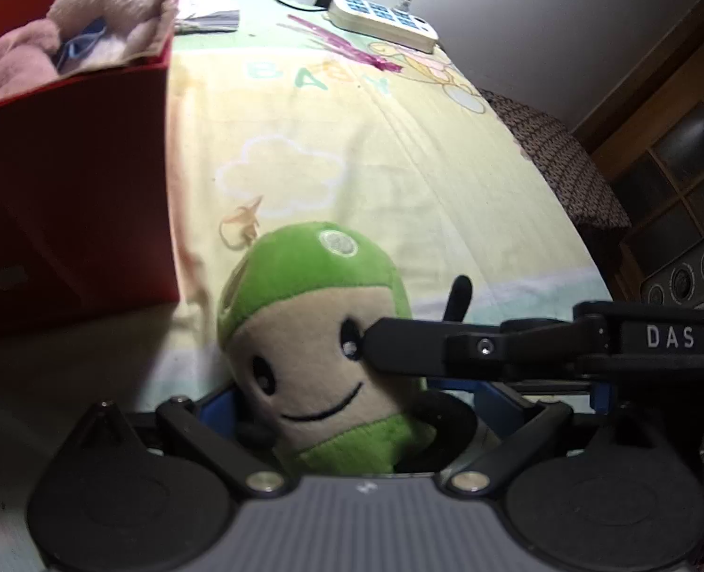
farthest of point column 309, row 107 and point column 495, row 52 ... point column 495, row 52
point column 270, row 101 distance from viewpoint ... 26.7 centimeters
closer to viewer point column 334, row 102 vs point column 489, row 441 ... point column 489, row 441
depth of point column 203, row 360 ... 15.5 centimeters
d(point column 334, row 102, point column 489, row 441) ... 30.5 centimeters
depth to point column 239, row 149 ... 22.8 centimeters
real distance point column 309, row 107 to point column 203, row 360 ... 23.2 centimeters
